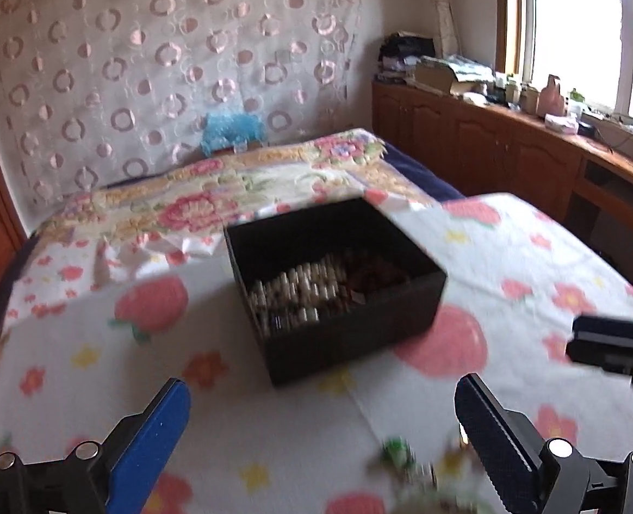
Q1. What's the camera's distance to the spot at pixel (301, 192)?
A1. 108 centimetres.

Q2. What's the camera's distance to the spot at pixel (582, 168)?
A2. 95 centimetres.

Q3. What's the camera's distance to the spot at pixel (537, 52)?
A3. 138 centimetres.

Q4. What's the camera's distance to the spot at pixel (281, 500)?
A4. 15 centimetres.

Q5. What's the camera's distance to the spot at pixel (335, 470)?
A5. 16 centimetres.

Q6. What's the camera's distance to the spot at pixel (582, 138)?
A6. 103 centimetres.

